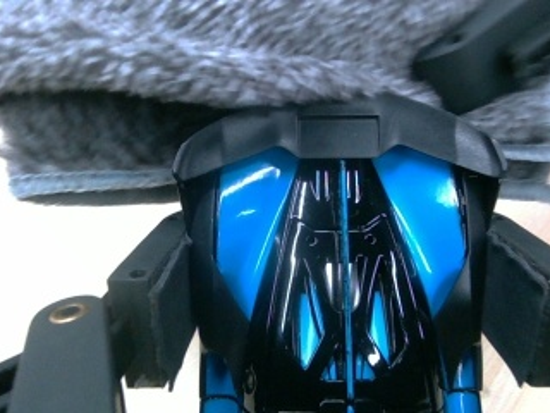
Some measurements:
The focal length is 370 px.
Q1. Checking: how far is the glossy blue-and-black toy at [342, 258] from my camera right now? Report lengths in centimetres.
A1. 7.6

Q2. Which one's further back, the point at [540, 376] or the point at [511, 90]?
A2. point at [511, 90]

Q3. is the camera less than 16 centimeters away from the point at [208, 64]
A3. yes

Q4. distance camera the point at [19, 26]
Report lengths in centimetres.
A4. 7.8

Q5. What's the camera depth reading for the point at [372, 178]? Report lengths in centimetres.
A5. 7.7

